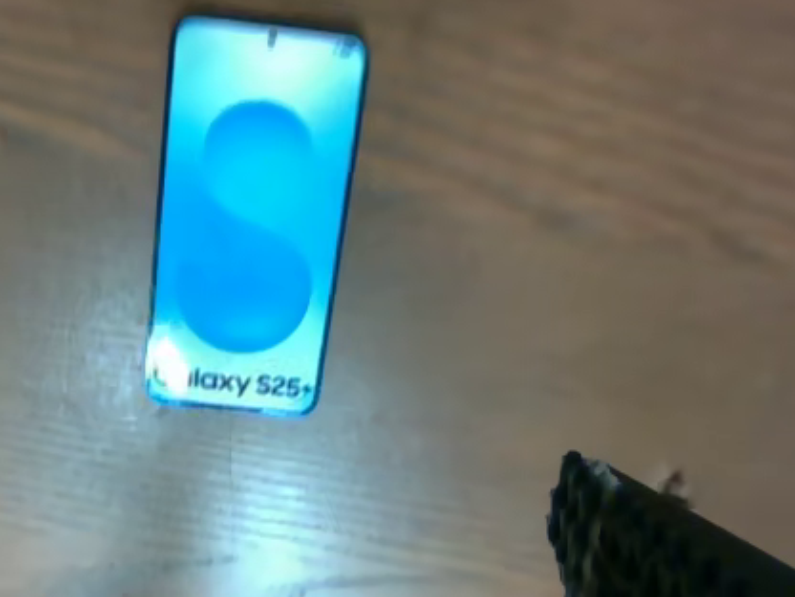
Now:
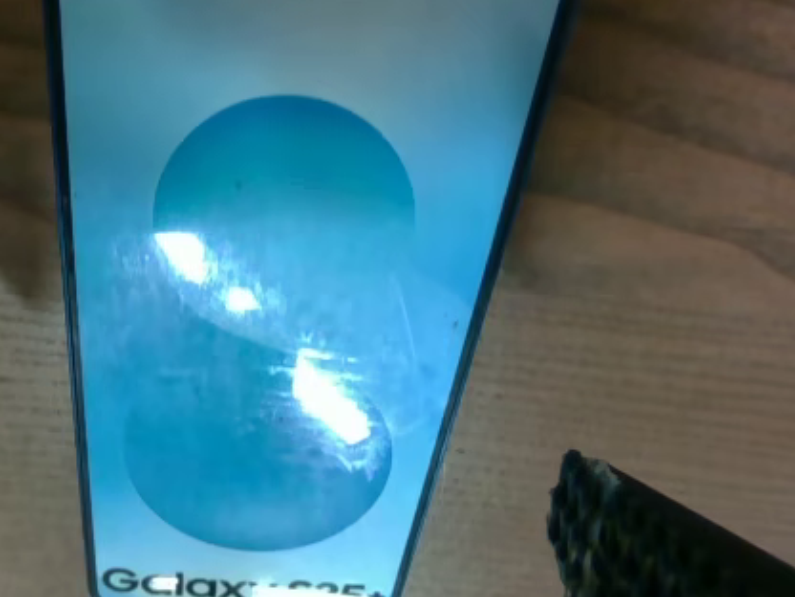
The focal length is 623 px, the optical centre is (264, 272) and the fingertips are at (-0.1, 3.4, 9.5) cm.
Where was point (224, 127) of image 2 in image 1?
[232, 117]
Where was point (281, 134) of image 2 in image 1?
[256, 120]
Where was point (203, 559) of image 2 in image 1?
[211, 359]
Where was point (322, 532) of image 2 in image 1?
[275, 339]
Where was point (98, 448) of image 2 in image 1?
[164, 277]
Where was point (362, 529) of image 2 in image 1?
[295, 340]
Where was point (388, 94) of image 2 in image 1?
[299, 105]
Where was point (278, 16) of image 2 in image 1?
[255, 72]
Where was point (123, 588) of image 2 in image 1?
[164, 382]
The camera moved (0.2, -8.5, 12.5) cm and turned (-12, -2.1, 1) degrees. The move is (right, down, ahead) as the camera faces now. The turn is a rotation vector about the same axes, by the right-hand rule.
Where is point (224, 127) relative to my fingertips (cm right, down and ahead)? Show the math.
Same point in image 1: (232, 117)
Lens distortion: small
Without the rotation = (232, 117) rotated by (12, 2.1, -1) degrees = (249, -31)
Disparity in y = -31 - 127 = -158 px
Pixels from centre = -31 - 272 = -303 px
Depth = (focal length · move down - pixels from centre · move ahead) / disparity = (623 · (-8.5) - (-303) · 12.5) / (-158) = (-5295.5 - (-3787.5)) / (-158) = -1508 / (-158) = 9.5 cm
Right of the camera = (x - centre x) · depth / focal length = (224 - 264) · 9.5 / 623 = -0.6 cm
Down from the camera = (y - centre y) · depth / focal length = (127 - 272) · 9.5 / 623 = -2.2 cm
Offset = (right, down, depth) - fingertips = (-0.6, -2.2, 9.5) - (-0.1, 3.4, 9.5) = (-0.5, -5.6, 0.0) cm
Between the fingers? no
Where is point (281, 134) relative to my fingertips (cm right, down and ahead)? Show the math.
Same point in image 1: (256, 120)
Lens distortion: small
Without the rotation = (256, 120) rotated by (12, 2.1, -1) degrees = (275, -28)
Disparity in y = -28 - 134 = -162 px
Pixels from centre = -28 - 272 = -300 px
Depth = (focal length · move down - pixels from centre · move ahead) / disparity = (623 · (-8.5) - (-300) · 12.5) / (-162) = (-5295.5 - (-3750)) / (-162) = -1545.5 / (-162) = 9.5 cm
Right of the camera = (x - centre x) · depth / focal length = (281 - 264) · 9.5 / 623 = 0.3 cm
Down from the camera = (y - centre y) · depth / focal length = (134 - 272) · 9.5 / 623 = -2.1 cm
Offset = (right, down, depth) - fingertips = (0.3, -2.1, 9.5) - (-0.1, 3.4, 9.5) = (0.4, -5.5, 0.0) cm
Between the fingers? no
